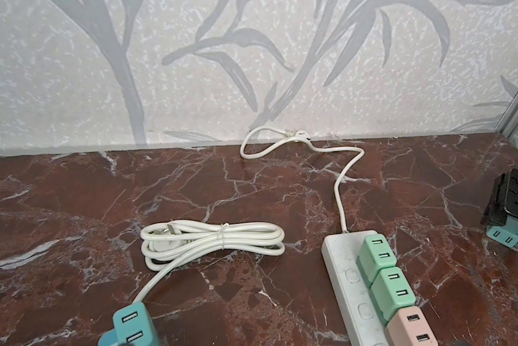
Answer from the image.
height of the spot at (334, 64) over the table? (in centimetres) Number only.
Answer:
12.6
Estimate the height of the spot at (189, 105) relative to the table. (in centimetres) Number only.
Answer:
5.3
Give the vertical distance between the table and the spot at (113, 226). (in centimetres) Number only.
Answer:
0.0
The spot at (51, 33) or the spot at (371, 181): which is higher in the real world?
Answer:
spot at (51, 33)
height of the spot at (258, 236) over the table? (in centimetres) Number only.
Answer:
2.9
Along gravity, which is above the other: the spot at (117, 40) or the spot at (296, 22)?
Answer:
spot at (296, 22)
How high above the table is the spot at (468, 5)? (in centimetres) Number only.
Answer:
23.0
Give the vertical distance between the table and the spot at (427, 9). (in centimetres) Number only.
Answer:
22.0
